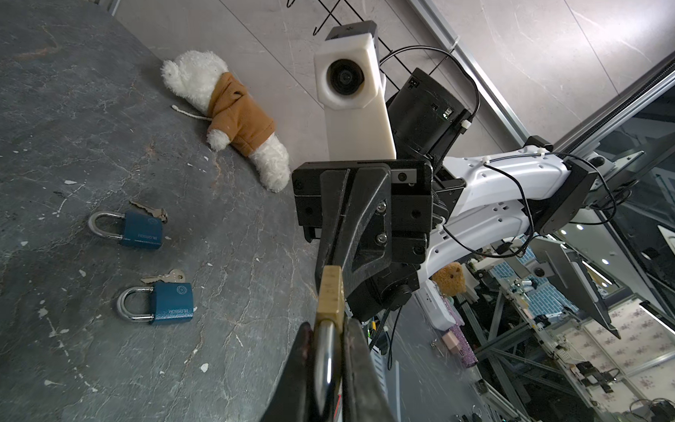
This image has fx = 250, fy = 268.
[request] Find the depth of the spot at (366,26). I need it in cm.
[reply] 14.0 cm
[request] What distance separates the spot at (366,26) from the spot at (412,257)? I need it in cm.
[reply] 14.3 cm
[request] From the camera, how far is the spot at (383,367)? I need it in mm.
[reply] 447 mm
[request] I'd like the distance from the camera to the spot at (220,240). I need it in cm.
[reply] 35.4 cm
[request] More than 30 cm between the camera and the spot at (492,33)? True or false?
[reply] True
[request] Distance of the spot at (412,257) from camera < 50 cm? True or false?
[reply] True
